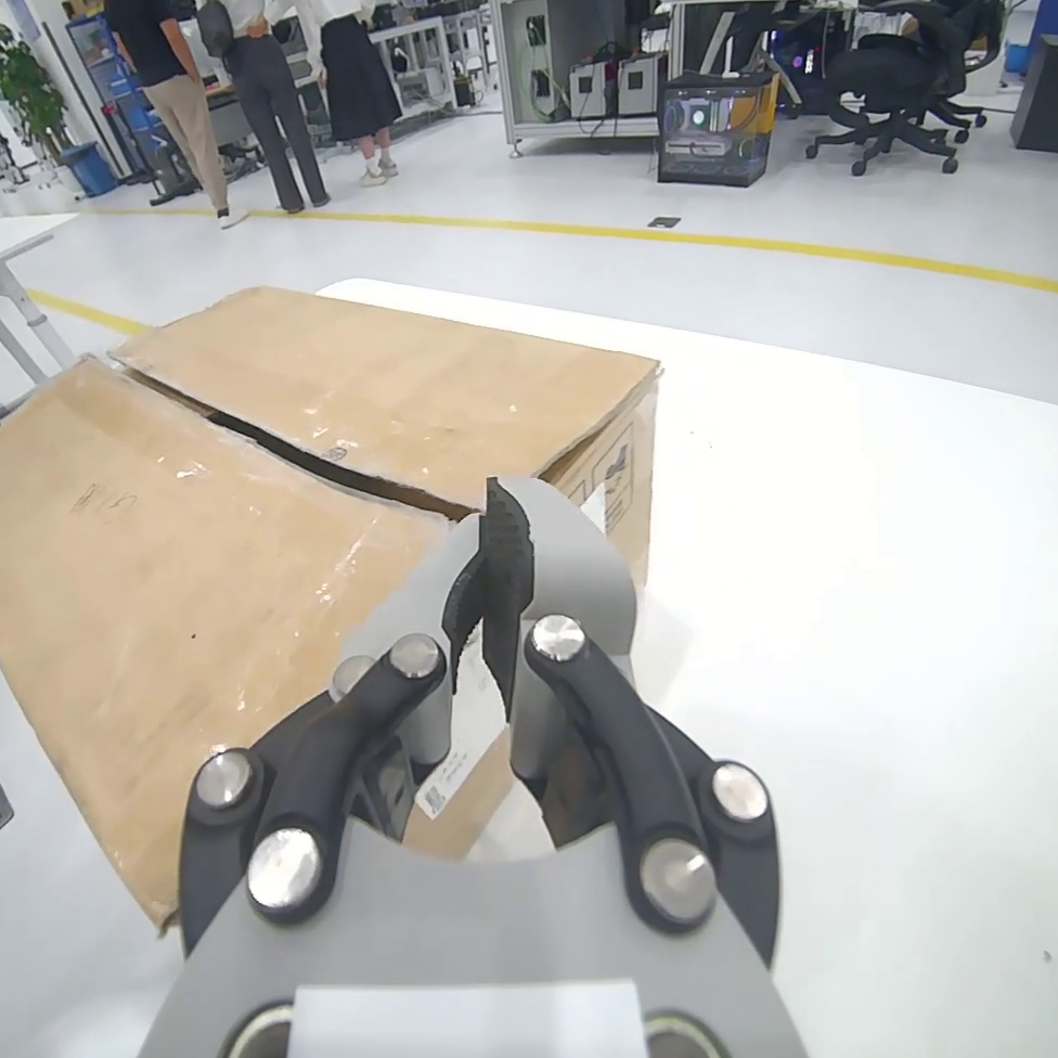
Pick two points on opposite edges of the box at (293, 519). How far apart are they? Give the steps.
Real size ≈ 23.6 cm
Endpoints: (24, 711), (545, 340)
Size in pixels = √((545 − 24)² + (711 − 340)²) = 640 px
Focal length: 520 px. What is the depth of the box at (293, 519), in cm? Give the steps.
Distance from the camera = focal length × real size / size in pixels = 520 × 23.6 / 640 = 19.2 cm
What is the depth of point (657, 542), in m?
0.35
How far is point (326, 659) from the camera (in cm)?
14.5
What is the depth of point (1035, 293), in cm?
146.8
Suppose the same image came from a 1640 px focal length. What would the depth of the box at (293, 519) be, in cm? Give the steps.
Distance from the camera = focal length × real size / size in pixels = 1640 × 23.6 / 640 = 60.5 cm
